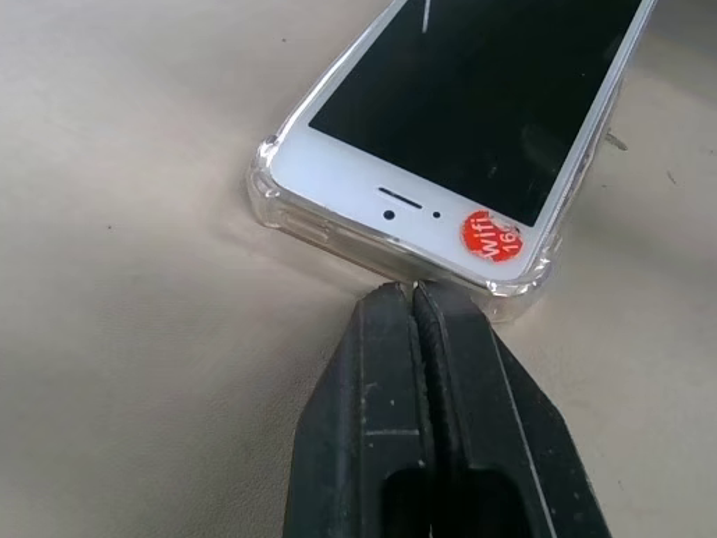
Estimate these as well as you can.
Which of these is closer to the viewer: pixel x=380, y=91 or pixel x=405, y=363? Tell me briefly.

For pixel x=380, y=91 versus pixel x=405, y=363, closer to the camera is pixel x=405, y=363.

Based on this photo, what's the distance between pixel x=405, y=363 and pixel x=585, y=239? Tell me briefly.

The estimated distance from pixel x=585, y=239 to pixel x=405, y=363 is 6.6 cm.

does pixel x=585, y=239 sit further than 6 cm away from the lens
Write 1 for yes and 0 for no.

1

how far away is pixel x=703, y=174 from pixel x=380, y=91
Tell me briefly.

The direct distance between pixel x=380, y=91 and pixel x=703, y=174 works out to 7.7 cm.

Say how far pixel x=17, y=227 is from pixel x=187, y=285. Tell me briefly.

Pixel x=17, y=227 and pixel x=187, y=285 are 3.5 cm apart.

Quick one: depth of pixel x=75, y=213? Tell me briefly.

In camera coordinates, pixel x=75, y=213 has a depth of 10.8 cm.

